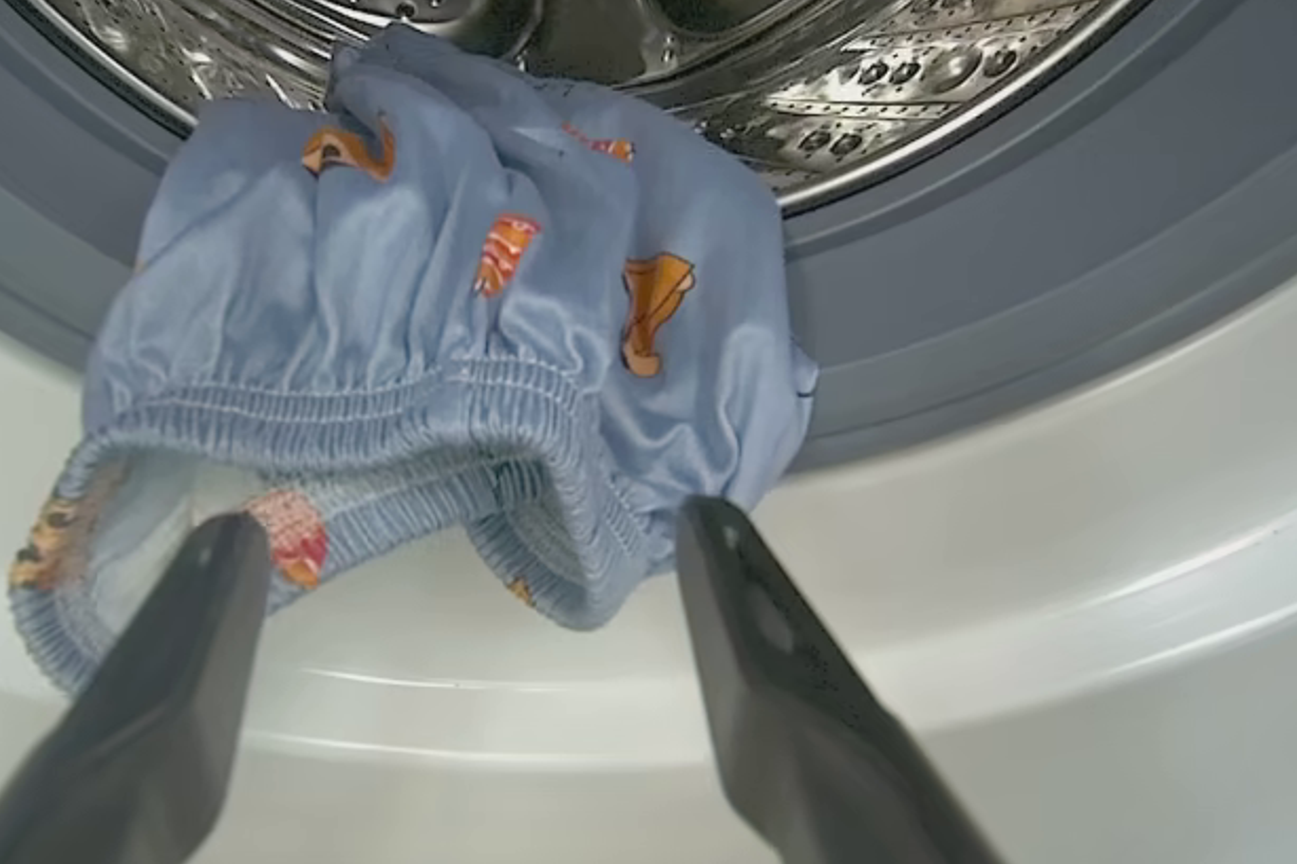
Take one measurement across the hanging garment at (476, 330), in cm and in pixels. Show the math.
True size ≈ 12.2 cm
Opposite edges: (86, 380), (788, 291)
Apparent size = √((788 - 86)² + (380 - 291)²) = 708 px
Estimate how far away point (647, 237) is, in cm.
20.9
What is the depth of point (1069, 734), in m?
0.250
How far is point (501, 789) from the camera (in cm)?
26.2
